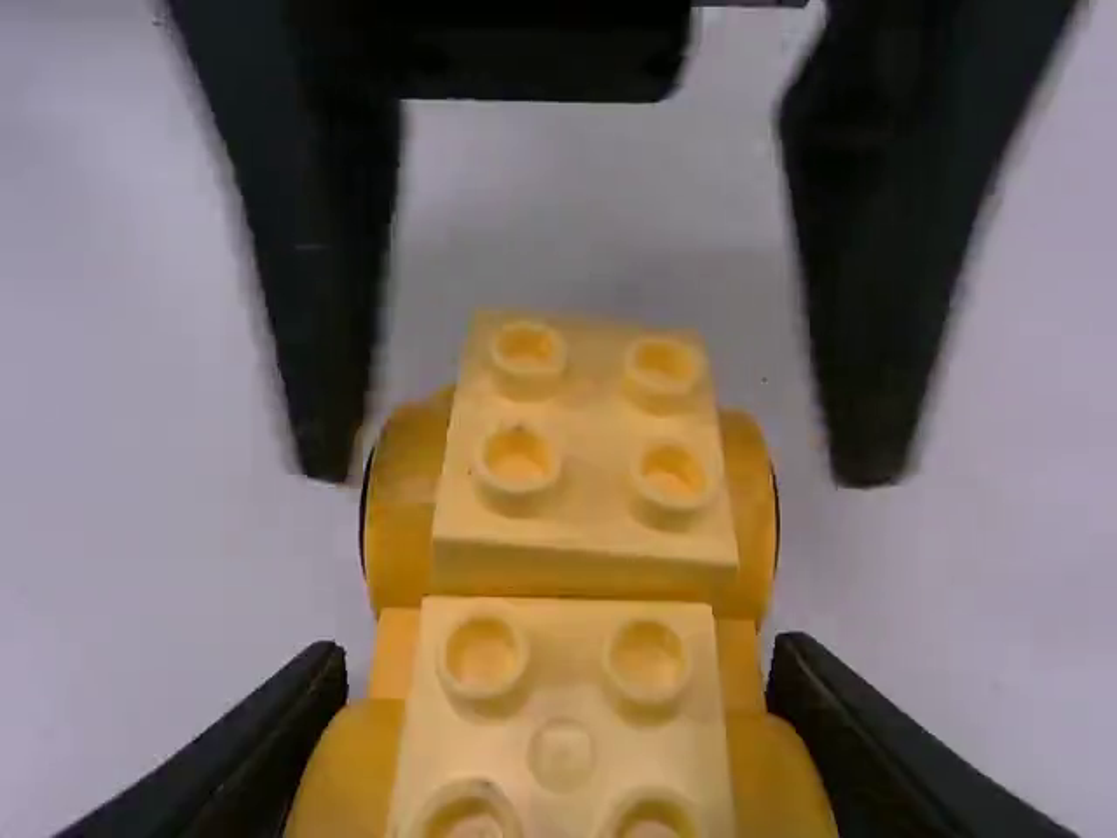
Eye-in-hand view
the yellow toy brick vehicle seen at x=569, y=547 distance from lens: 72 millimeters.
